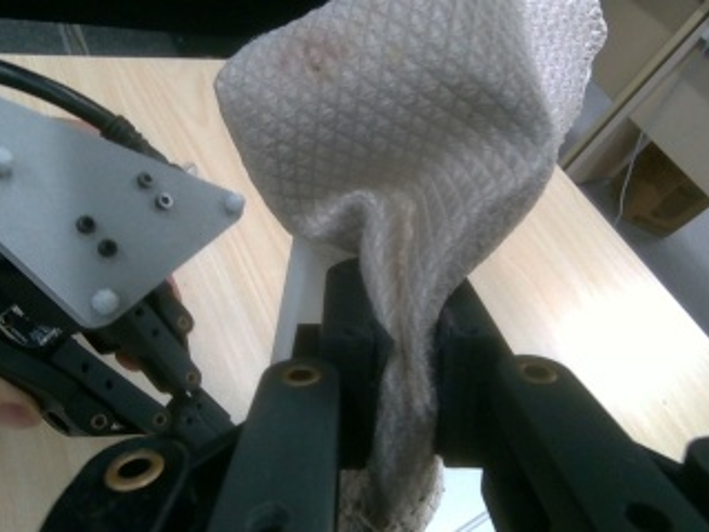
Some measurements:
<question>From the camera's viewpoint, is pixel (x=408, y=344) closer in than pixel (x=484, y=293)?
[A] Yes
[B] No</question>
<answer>A</answer>
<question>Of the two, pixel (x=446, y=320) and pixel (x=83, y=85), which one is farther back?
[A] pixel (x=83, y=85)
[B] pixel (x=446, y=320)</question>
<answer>A</answer>
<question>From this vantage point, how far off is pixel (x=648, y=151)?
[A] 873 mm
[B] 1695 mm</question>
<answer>B</answer>
